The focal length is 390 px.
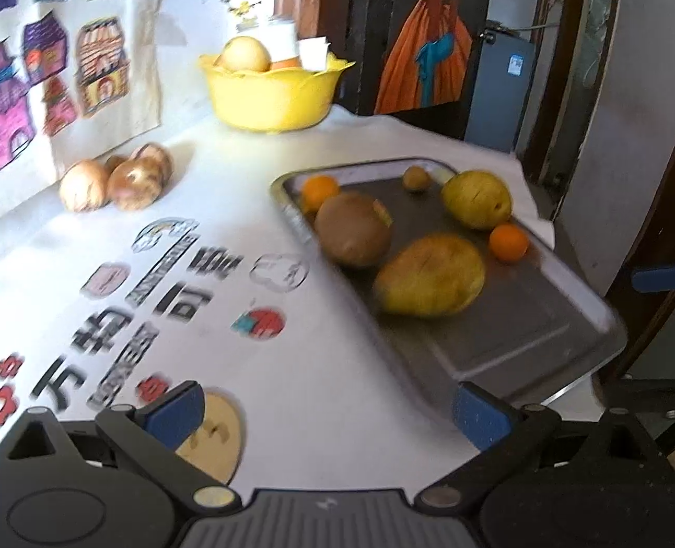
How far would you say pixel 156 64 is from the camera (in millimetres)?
404

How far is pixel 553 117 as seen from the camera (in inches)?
77.19

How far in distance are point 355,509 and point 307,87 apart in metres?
0.482

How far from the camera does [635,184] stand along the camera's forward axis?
3.139 feet

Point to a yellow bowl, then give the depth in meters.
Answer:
[272,96], 0.445 meters

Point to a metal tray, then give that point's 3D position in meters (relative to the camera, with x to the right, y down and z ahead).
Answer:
(523, 342), at (0.126, 0.045, 0.239)

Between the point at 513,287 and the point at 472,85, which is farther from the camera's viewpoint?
the point at 472,85

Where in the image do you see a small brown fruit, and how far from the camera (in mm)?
(416, 178), 381 mm

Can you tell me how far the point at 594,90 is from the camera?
1244 mm

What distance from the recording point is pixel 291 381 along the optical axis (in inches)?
8.10

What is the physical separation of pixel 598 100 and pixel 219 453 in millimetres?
1761

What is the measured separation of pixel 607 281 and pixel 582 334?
1.107 m

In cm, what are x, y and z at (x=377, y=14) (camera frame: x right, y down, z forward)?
(9.4, -58.6, 72.7)

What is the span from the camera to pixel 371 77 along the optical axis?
0.825 m

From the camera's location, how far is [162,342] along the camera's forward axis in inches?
8.45

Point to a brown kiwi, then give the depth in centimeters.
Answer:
[351, 230], 25.9 centimeters

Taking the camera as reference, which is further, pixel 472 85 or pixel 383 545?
pixel 472 85

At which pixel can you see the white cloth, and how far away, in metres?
(324, 326), 0.240 metres

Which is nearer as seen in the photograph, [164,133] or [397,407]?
[397,407]

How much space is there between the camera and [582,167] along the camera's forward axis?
1.385 metres

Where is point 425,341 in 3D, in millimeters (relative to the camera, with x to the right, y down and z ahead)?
(54, 41, 233)

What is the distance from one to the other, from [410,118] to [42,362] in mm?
1103
